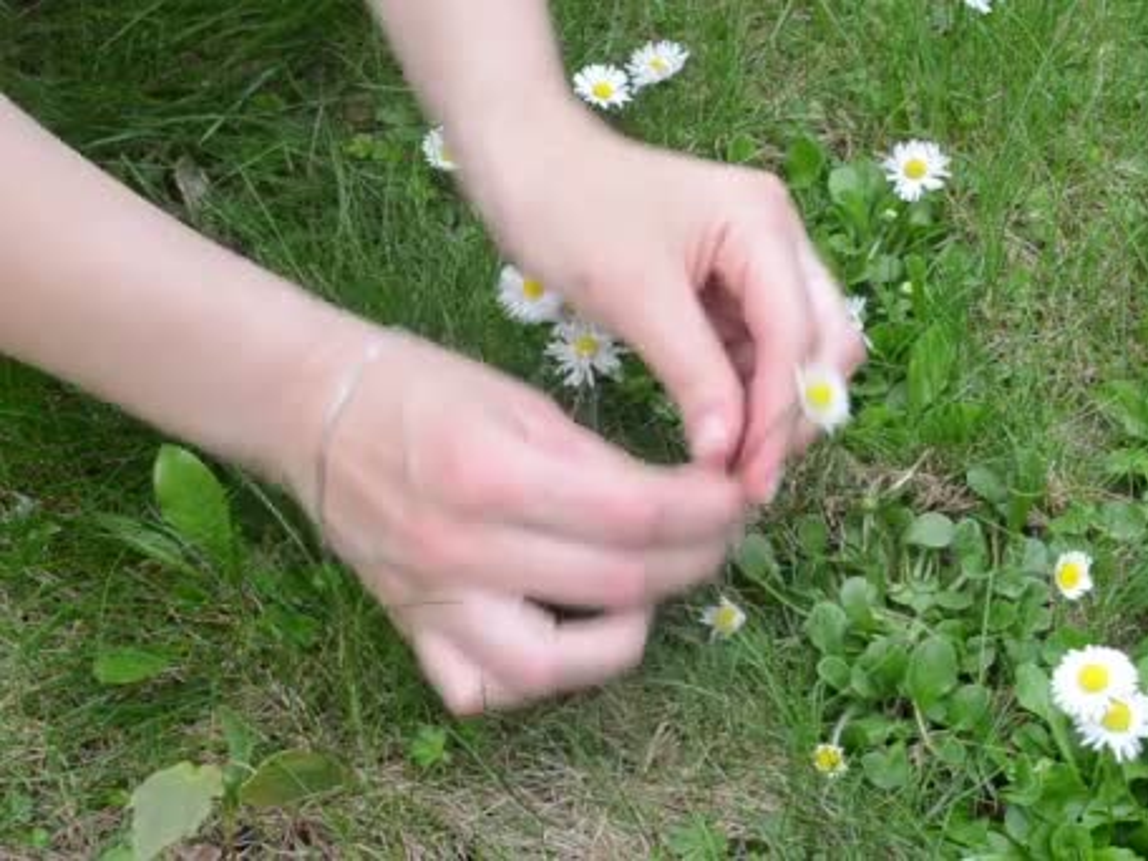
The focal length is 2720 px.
the green leaf @ column 195, row 504–the silver bracelet @ column 333, row 421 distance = 18 centimetres
farther from lens, point column 842, row 169 or the green leaf @ column 195, row 504 = point column 842, row 169
3D dist point column 497, row 157 to point column 842, row 169 = 26 centimetres
depth to the silver bracelet @ column 333, row 421 = 74 centimetres
point column 1058, row 361 range from camera = 103 centimetres
point column 114, row 738 depth estimate = 92 centimetres
point column 497, row 157 depth (from camera) = 84 centimetres
